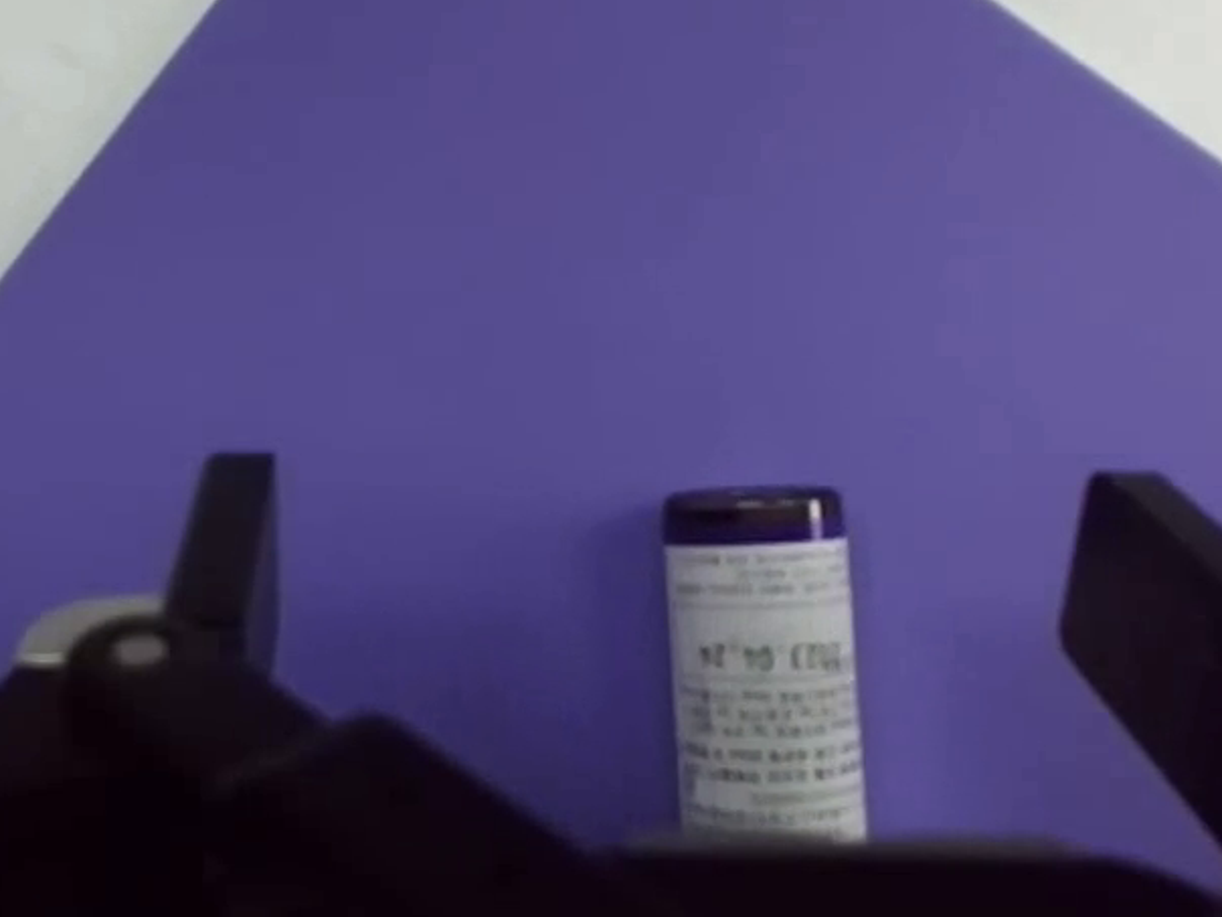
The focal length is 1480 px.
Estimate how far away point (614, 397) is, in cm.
21.6
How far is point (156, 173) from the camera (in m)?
0.221
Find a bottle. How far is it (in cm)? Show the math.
Position in the image: (767, 683)
Edges: (671, 673), (857, 659)
Apparent span = √((857 - 671)² + (673 - 659)²) = 187 px
Physical span ≈ 2.4 cm
Depth = focal length · physical span / apparent span = 1480 · 2.4 / 187 = 19.0 cm
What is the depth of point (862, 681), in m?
0.211
